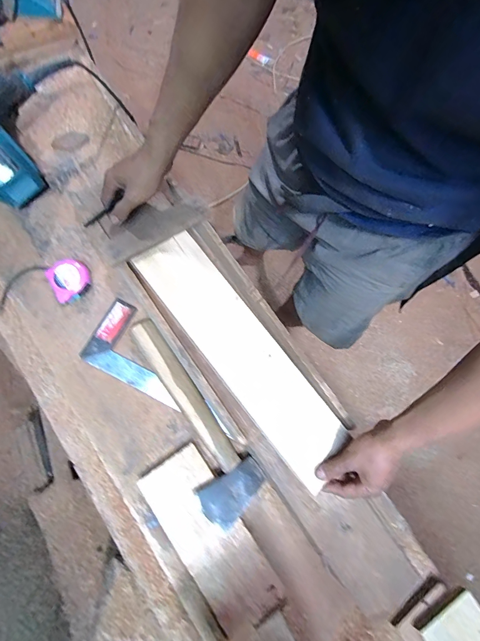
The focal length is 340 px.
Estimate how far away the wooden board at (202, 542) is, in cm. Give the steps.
Opposite edges: (166, 459), (262, 621)
Real size ≈ 29.6 cm
Size in pixels = √((262 − 166)² + (621 − 459)²) = 188 px
Depth = focal length × real size / size in pixels = 340 × 29.6 / 188 = 53.5 cm
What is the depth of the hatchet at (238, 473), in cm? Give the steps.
Opposite edges: (150, 319), (231, 527)
Real size ≈ 37.1 cm
Size in pixels = √((231 − 150)² + (527 − 319)²) = 223 px
Depth = focal length × real size / size in pixels = 340 × 37.1 / 223 = 56.6 cm
